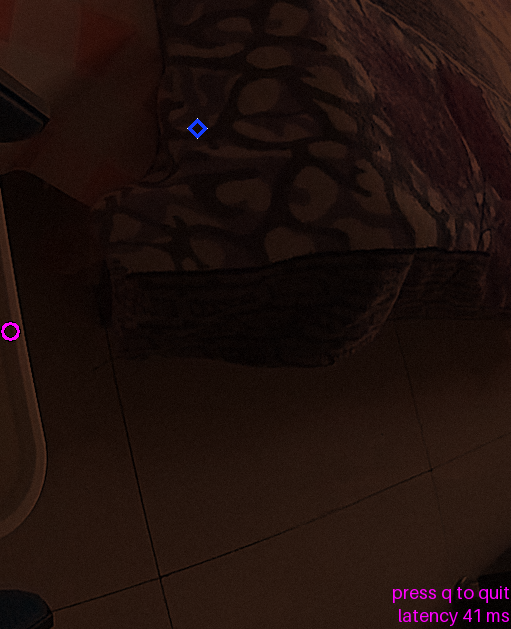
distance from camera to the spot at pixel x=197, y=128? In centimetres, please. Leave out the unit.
44.4

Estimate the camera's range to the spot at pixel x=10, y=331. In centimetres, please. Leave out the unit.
28.8

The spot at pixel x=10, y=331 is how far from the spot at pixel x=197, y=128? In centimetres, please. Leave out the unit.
23.2

